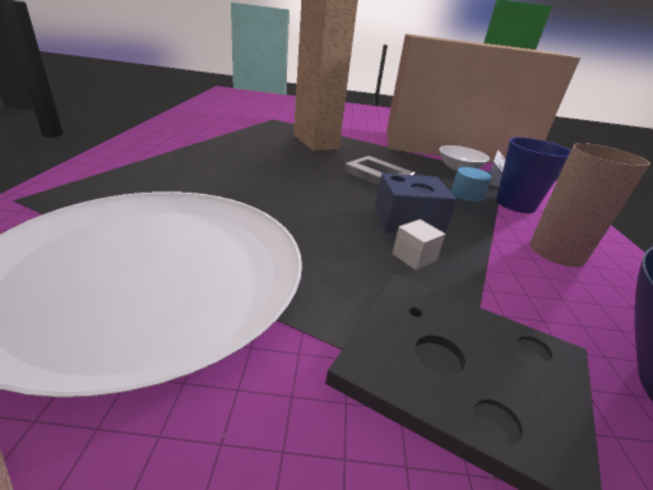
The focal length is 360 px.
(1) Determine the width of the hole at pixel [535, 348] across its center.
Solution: about 0.022 m
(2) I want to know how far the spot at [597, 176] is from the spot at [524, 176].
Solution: about 0.123 m
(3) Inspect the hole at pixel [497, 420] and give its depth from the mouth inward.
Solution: about 0.004 m
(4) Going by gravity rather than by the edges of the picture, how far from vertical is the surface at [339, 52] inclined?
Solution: about 0 degrees
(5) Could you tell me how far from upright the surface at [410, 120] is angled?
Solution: about 0 degrees
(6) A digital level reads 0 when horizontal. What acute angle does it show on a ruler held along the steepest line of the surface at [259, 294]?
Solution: about 0 degrees
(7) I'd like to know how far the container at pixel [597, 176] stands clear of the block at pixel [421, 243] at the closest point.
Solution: about 0.123 m
